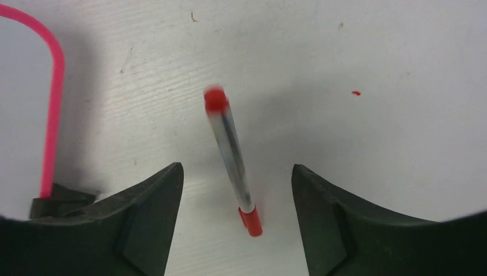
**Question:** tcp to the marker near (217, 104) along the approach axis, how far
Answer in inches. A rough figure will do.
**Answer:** Approx. 2 in.

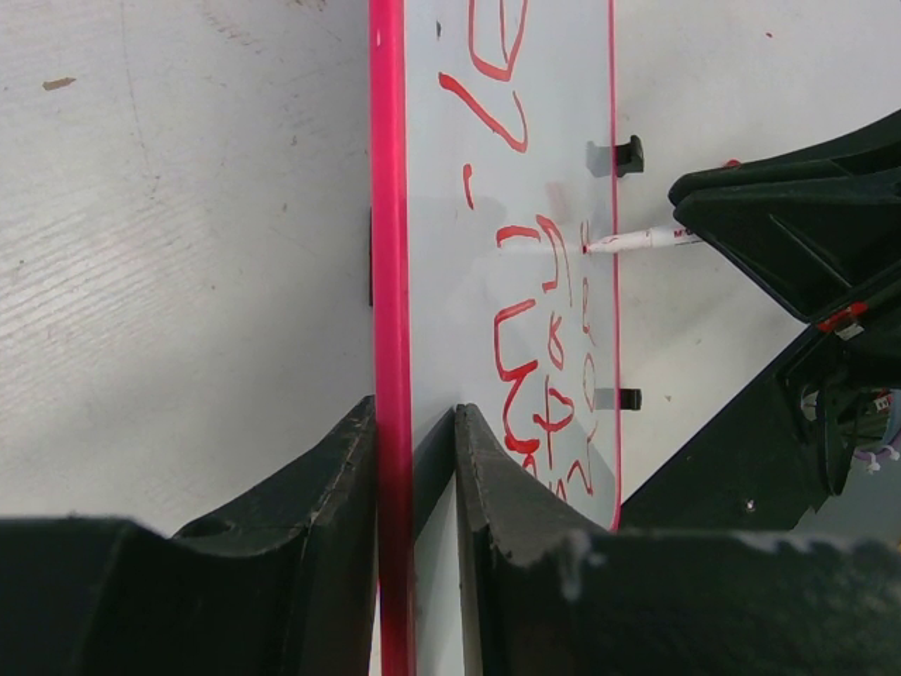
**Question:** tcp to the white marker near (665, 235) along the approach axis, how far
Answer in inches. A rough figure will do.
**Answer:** Approx. 5 in.

